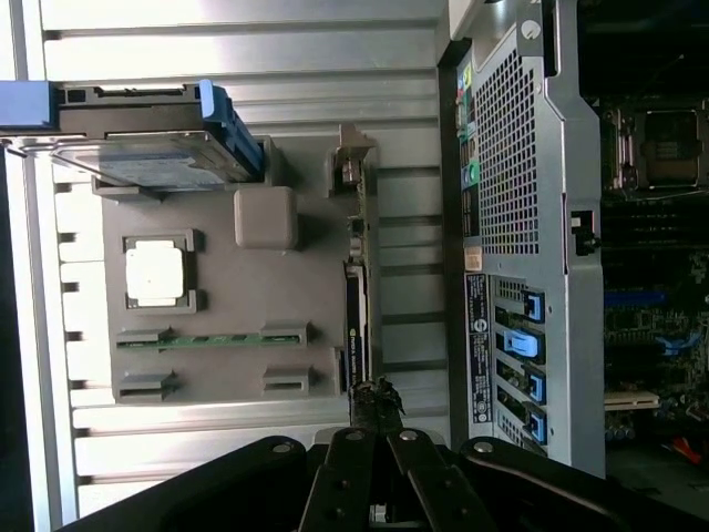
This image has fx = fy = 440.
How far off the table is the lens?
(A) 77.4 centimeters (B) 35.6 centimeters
(B)
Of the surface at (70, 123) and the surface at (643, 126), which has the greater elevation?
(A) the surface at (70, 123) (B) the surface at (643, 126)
(A)
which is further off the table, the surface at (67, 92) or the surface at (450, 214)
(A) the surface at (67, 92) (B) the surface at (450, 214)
(A)
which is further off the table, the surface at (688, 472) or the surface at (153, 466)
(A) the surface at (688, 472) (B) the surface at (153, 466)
(A)
